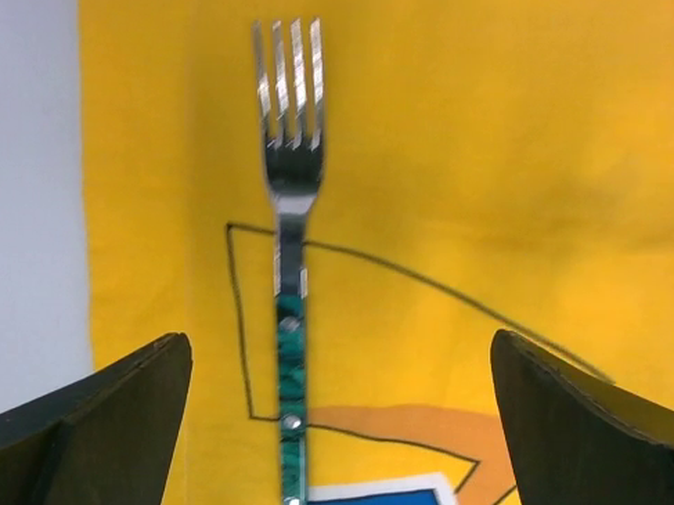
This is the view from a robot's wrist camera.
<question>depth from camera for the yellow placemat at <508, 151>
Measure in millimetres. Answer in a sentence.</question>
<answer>The yellow placemat at <508, 151> appears at a camera distance of 202 mm.</answer>
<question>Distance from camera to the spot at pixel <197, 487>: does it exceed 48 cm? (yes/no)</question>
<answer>No</answer>
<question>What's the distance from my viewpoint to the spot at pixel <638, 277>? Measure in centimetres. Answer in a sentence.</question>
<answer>The spot at pixel <638, 277> lies at roughly 21.0 cm from the camera.</answer>
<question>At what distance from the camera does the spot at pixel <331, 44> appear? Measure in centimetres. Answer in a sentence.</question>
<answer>Measured from the camera, the spot at pixel <331, 44> is 19.7 cm away.</answer>
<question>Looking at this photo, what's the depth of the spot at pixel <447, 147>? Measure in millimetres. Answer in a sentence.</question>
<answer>In this image, the depth of the spot at pixel <447, 147> is roughly 203 mm.</answer>
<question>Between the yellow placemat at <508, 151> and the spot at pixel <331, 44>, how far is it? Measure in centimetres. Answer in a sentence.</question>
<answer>The segment joining the spot at pixel <331, 44> and the yellow placemat at <508, 151> has a length of 7.5 cm.</answer>
